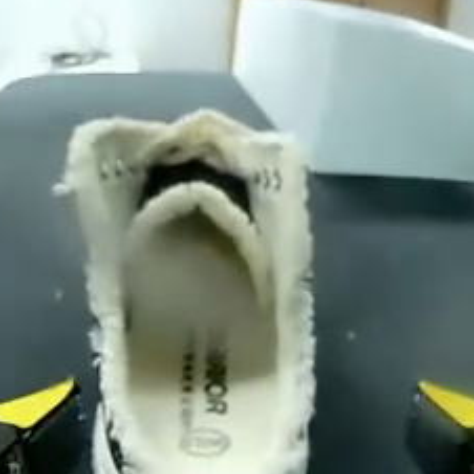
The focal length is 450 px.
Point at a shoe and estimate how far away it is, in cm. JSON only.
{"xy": [191, 206], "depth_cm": 16.1}
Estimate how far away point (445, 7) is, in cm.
143.3
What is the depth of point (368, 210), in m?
0.351
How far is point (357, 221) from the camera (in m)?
0.333
